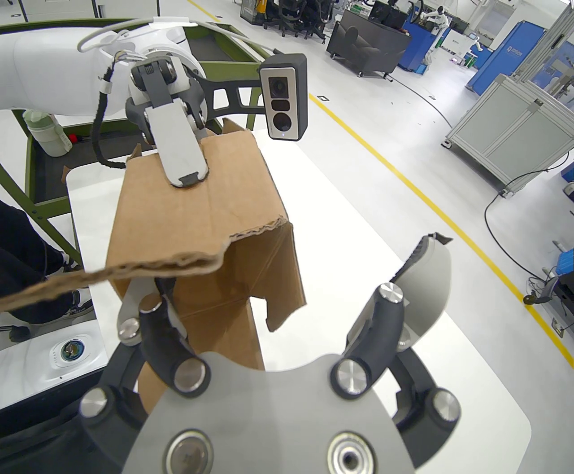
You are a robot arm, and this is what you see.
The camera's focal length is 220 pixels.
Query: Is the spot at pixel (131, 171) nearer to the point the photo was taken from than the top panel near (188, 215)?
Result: no
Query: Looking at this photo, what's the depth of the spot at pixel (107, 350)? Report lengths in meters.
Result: 0.317 meters
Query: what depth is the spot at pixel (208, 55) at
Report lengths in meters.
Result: 0.616 meters
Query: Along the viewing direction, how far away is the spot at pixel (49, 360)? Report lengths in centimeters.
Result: 44.8 centimeters
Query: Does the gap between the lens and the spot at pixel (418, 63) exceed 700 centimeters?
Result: no
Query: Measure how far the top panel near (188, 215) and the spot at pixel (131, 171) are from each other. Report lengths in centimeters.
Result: 5.3 centimeters
